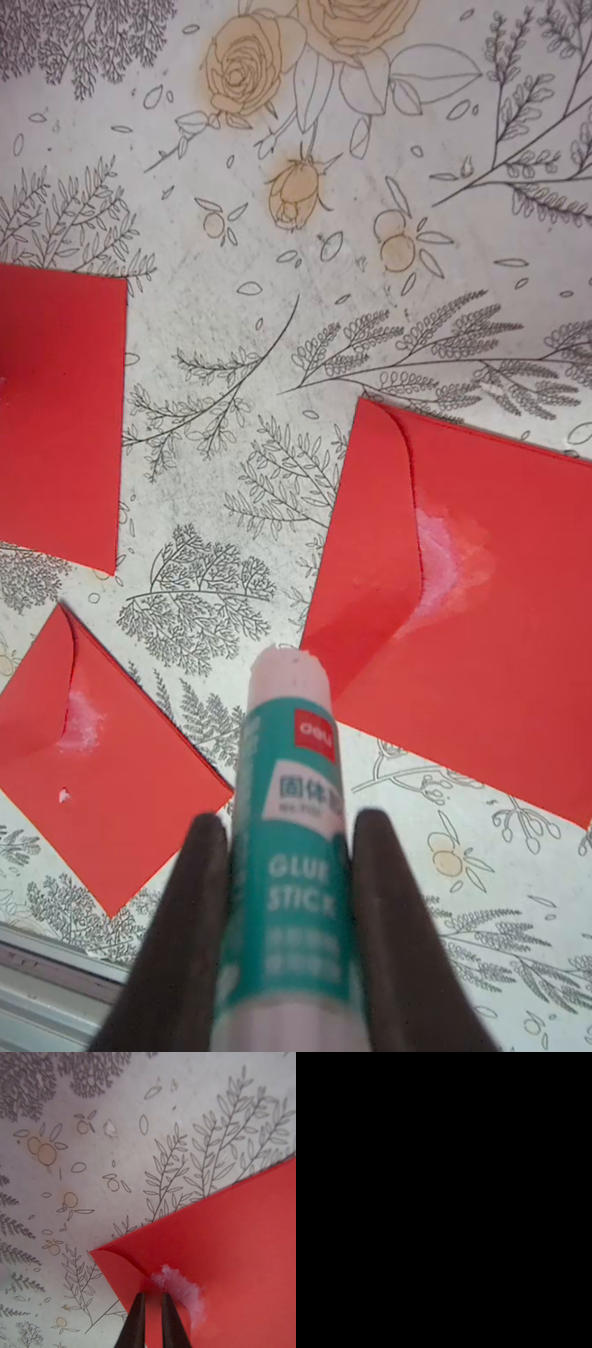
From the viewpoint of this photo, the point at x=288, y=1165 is 6 cm away.
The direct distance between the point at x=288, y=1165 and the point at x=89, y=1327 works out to 14 cm.
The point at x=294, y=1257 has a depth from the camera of 7 cm.
